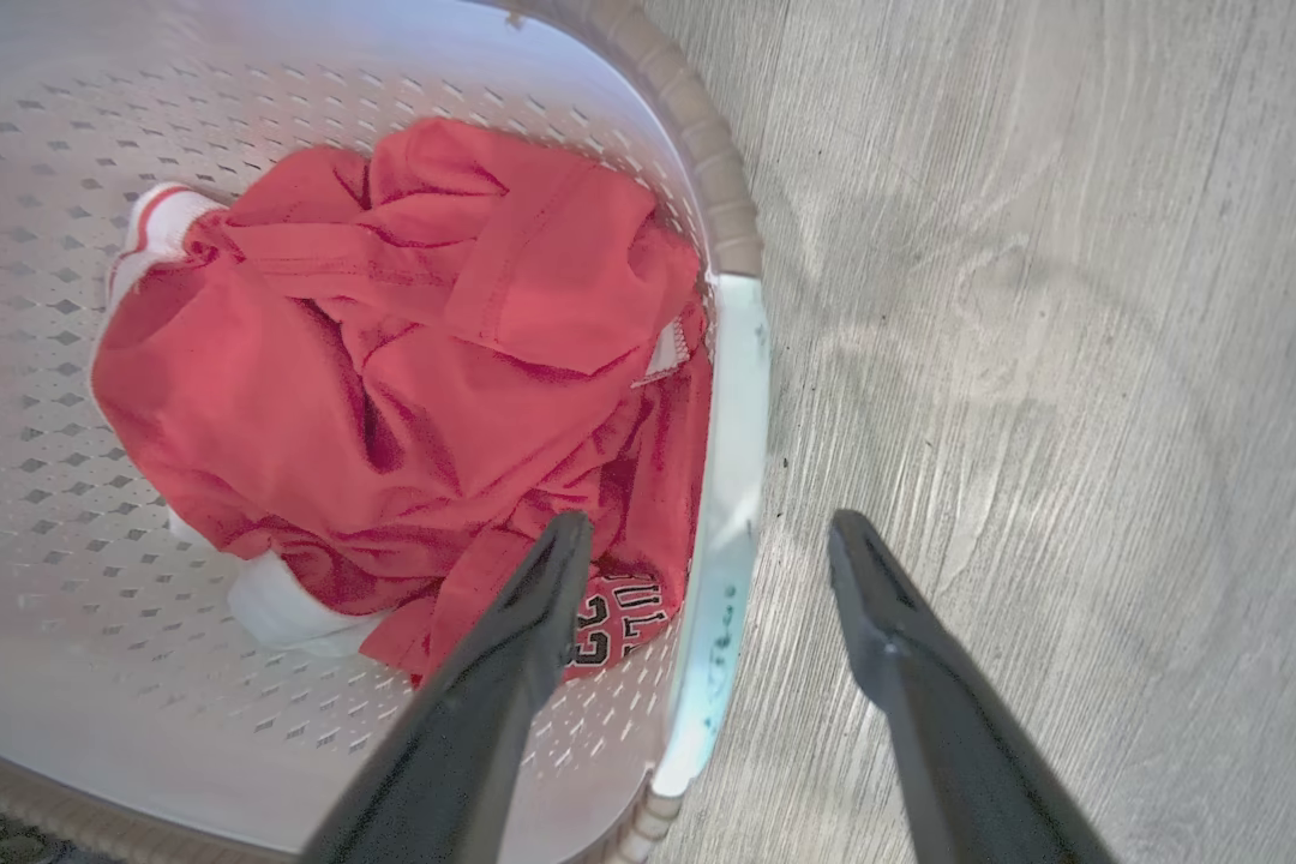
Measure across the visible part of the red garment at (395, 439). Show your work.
Real size ≈ 21.3 cm
Endpoints: (370, 656), (432, 121)
Size in pixels = sqrt((432 - 370)^2 + (656 - 121)^2) = 539 px
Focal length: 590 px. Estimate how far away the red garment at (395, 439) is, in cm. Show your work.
Depth = focal length * real size / size in pixels = 590 * 21.3 / 539 = 23.3 cm
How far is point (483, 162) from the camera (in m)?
0.21
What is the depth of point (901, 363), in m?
0.28
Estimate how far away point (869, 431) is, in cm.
28.7
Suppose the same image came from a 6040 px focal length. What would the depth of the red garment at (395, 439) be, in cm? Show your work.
Depth = focal length * real size / size in pixels = 6040 * 21.3 / 539 = 238.7 cm
